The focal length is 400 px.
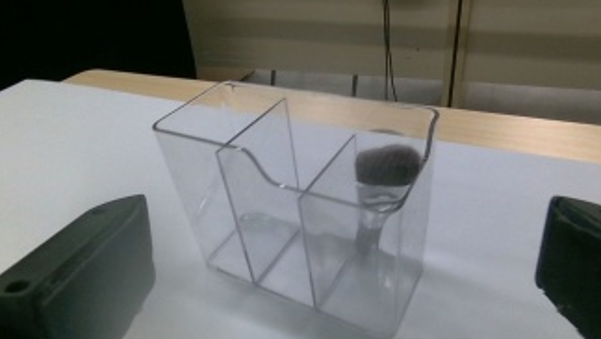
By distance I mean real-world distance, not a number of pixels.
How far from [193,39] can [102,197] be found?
62.03 inches

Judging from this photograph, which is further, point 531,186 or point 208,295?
point 531,186

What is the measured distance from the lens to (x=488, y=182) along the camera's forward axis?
29.2 centimetres

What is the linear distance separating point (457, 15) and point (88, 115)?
120.1cm

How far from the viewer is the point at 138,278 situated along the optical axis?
8.1 cm

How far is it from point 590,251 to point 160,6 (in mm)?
1388

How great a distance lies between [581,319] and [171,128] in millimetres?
188

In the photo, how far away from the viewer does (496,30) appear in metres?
1.279

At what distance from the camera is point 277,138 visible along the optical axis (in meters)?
0.224

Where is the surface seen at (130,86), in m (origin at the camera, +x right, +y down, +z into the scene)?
(-0.249, -0.122, 0.599)

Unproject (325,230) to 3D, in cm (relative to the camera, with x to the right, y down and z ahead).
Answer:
(1.1, 2.7, 17.4)

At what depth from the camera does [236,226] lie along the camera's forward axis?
8.28 inches

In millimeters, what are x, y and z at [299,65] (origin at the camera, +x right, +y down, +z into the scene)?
(-3, -414, 1627)

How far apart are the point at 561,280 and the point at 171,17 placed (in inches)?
55.45

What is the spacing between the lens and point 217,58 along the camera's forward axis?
177.3 cm

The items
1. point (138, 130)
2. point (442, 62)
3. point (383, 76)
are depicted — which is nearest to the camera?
point (138, 130)

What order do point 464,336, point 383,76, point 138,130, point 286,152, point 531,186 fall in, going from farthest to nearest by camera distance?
point 383,76
point 138,130
point 531,186
point 286,152
point 464,336

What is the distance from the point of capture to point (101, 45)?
1111 millimetres

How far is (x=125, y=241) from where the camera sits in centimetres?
7.7

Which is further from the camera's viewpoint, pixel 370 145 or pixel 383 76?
pixel 383 76

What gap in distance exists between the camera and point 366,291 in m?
0.185

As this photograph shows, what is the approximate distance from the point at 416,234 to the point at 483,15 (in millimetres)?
1306

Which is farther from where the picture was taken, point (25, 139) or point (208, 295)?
point (25, 139)
